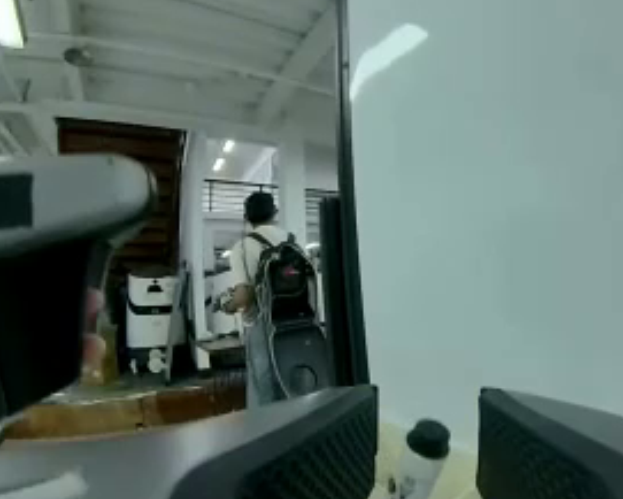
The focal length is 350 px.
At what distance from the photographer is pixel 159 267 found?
11.964 feet

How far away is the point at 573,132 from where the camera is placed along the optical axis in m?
0.108

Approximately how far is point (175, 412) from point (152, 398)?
7.90 inches

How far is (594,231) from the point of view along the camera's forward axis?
10.3cm

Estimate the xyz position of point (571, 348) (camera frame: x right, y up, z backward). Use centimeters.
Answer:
(10.4, -4.4, -11.4)

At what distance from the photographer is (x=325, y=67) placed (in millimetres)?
2646

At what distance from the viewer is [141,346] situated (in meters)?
3.391

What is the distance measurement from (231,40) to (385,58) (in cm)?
263.1

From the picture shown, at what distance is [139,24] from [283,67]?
1.122m

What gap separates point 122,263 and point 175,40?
2.466m

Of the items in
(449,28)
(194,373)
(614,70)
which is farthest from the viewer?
(194,373)

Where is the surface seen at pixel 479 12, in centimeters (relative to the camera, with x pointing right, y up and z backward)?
(8.3, 13.1, -14.9)

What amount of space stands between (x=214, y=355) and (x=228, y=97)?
7.470ft

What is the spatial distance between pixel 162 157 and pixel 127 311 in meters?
1.541

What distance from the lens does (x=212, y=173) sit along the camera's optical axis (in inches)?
136.01

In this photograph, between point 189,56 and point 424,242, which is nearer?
point 424,242

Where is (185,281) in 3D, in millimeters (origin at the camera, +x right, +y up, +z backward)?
(-1100, -277, -3118)

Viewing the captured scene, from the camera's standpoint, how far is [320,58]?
2.252 meters

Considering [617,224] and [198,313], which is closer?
[617,224]

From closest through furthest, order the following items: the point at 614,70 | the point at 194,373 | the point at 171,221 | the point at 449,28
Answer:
the point at 614,70
the point at 449,28
the point at 194,373
the point at 171,221

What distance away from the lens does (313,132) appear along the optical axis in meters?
3.478

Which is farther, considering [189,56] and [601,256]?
[189,56]

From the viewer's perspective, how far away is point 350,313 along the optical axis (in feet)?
0.865
